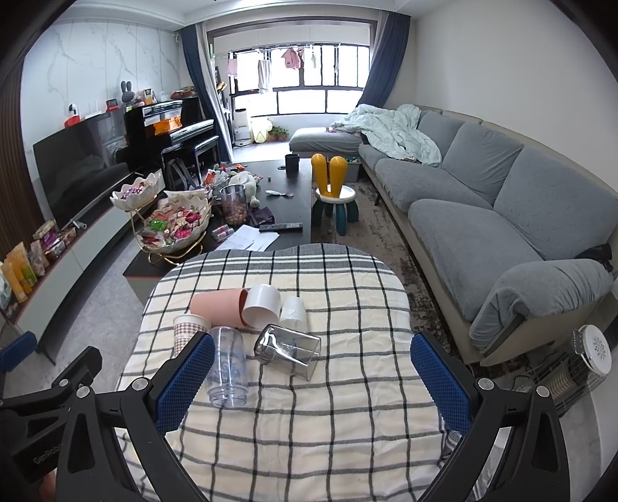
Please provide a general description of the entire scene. Several cups and clear containers lie or stand on a round surface covered with a checked cloth, between the jaws of a gripper. Beyond it are a dark coffee table crowded with snacks and other items, a long grey sofa, a television and a black piano. At the far end, laundry hangs before a bright window framed by dark blue curtains.
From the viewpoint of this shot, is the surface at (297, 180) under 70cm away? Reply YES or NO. NO.
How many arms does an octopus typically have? An octopus typically has eight arms.
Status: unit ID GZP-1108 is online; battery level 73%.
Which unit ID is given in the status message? GZP-1108
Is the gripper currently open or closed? It is open.
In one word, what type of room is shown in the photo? Lounge
